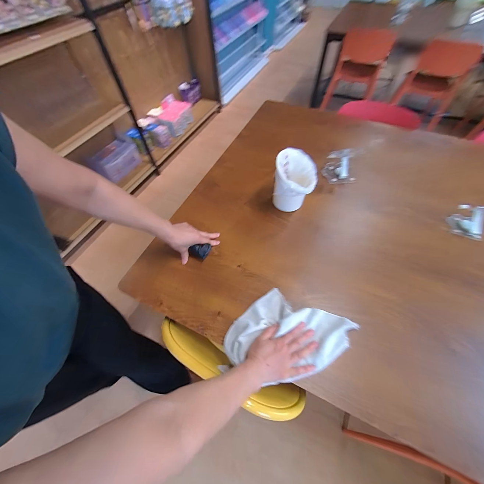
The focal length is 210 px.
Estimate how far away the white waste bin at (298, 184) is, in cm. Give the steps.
Edges: (290, 147), (290, 212)
True size ≈ 21.9 cm
Size in pixels = 212 - 147 = 65 px
Depth = focal length * true size / size in pixels = 210 * 21.9 / 65 = 70.8 cm
